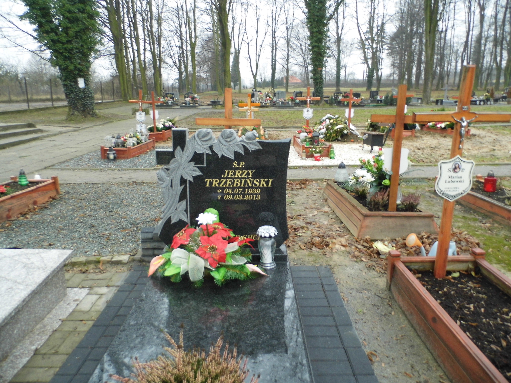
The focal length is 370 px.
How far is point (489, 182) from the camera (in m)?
4.433
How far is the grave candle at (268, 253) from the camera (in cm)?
259.5
